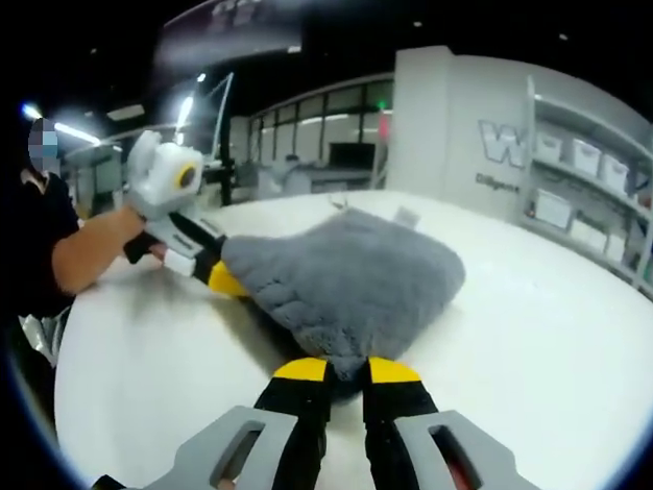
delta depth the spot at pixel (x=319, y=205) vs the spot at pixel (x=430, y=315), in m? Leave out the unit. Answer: 0.473
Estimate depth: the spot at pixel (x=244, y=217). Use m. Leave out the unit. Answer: 0.492
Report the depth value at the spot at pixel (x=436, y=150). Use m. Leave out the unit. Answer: 2.226
